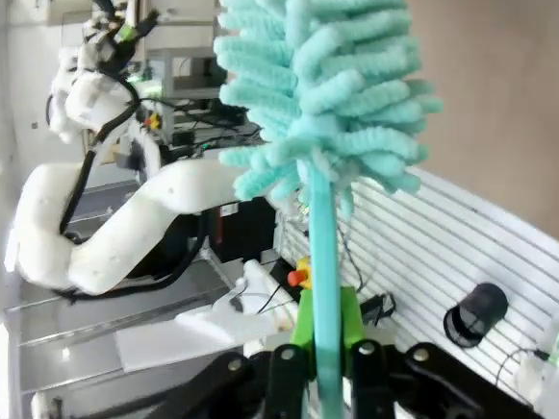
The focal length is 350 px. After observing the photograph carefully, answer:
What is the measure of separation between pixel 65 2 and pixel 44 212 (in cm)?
526.4

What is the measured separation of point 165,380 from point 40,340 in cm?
134.2

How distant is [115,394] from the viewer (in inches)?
96.08

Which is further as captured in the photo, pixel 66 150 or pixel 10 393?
pixel 66 150

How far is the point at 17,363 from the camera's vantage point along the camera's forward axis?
7.648ft

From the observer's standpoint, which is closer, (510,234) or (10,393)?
(510,234)

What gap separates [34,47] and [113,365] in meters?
4.611

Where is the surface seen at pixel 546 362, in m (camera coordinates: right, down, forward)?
(0.418, 0.239, 0.396)

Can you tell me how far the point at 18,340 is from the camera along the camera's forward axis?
2566 millimetres

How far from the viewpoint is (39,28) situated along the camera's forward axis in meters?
3.852

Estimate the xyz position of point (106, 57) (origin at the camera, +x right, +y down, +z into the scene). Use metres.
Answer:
(-0.362, -0.320, 0.624)

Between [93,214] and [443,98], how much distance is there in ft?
16.853

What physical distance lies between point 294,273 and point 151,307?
3042 millimetres

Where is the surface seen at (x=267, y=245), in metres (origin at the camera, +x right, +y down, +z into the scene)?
(-0.077, 0.238, 2.303)

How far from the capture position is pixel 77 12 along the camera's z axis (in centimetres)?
407.5

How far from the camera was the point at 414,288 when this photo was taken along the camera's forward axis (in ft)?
2.179

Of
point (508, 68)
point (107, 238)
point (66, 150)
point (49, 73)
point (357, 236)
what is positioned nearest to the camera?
point (508, 68)

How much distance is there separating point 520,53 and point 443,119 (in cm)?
13.6

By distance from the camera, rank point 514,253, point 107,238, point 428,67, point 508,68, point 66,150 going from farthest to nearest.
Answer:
point 66,150 → point 107,238 → point 514,253 → point 428,67 → point 508,68

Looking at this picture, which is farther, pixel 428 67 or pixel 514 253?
pixel 514 253

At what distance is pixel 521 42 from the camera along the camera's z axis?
28.2 cm

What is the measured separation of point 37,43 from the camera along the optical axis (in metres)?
3.941

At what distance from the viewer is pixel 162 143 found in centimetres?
206.5
